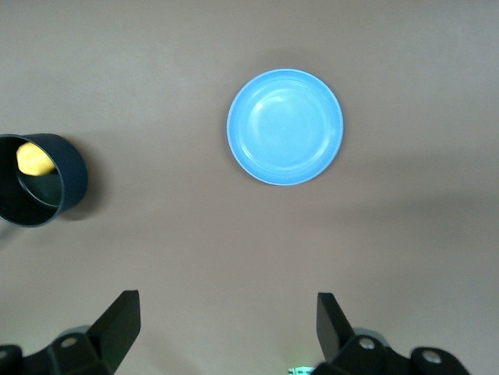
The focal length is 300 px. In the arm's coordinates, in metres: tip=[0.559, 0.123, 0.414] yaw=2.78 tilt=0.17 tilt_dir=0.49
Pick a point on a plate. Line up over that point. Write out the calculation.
Plate: pixel (284, 121)
Where the gripper would land: (267, 168)
Offset right in the picture ≈ 0.029 m
Offset up in the picture ≈ 0.084 m
Picture right, in the arm's axes = (cos(yaw), sin(yaw)) = (cos(2.78), sin(2.78)) = (-0.935, 0.354)
Picture up, in the arm's axes = (-sin(yaw), cos(yaw)) = (-0.354, -0.935)
Move = offset right × picture right + offset up × picture up = 0.029 × (-0.935, 0.354) + 0.084 × (-0.354, -0.935) = (-0.057, -0.068) m
Target = tip + move = (0.559, 0.123) + (-0.057, -0.068) = (0.502, 0.055) m
Distance to move = √((-0.057)² + (-0.068)²) = 0.089 m
Lined up already (within 0.02 m)? 0.089 ≥ 0.02, so no
